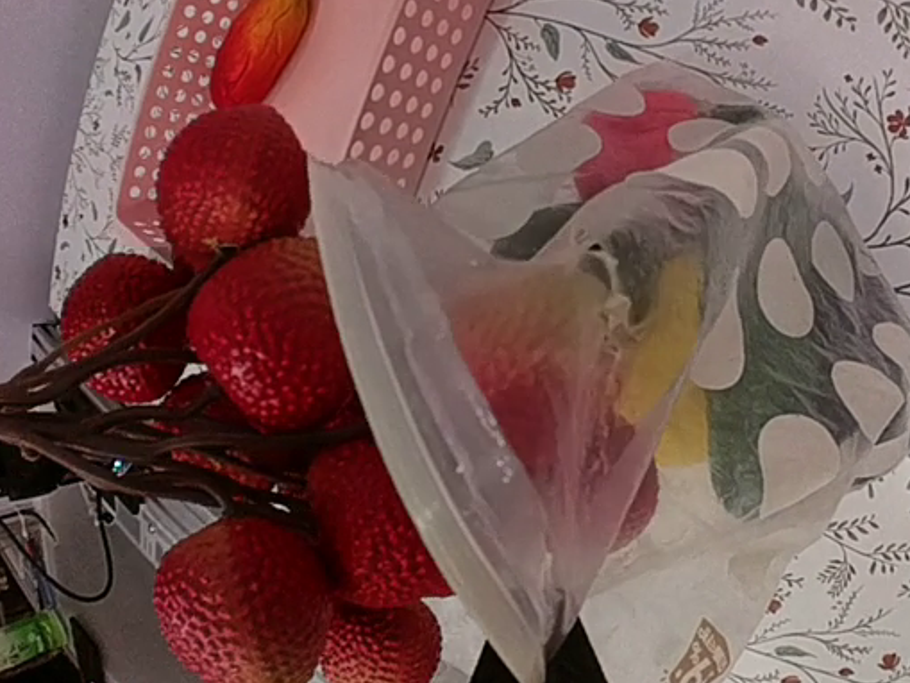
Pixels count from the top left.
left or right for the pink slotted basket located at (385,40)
Left
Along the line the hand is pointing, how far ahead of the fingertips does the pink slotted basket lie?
0.22 metres
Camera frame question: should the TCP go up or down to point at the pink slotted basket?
Up
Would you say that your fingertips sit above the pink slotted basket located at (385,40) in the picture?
No
